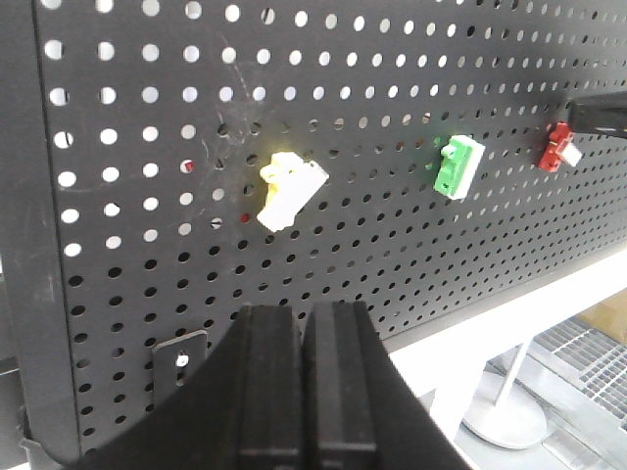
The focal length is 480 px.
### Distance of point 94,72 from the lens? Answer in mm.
about 175 mm

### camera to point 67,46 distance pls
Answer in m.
about 0.167 m

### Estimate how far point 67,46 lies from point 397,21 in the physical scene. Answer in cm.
about 15.2 cm

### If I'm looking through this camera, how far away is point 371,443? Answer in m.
about 0.068 m

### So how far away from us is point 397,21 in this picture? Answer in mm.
about 240 mm

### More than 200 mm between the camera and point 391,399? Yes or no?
no

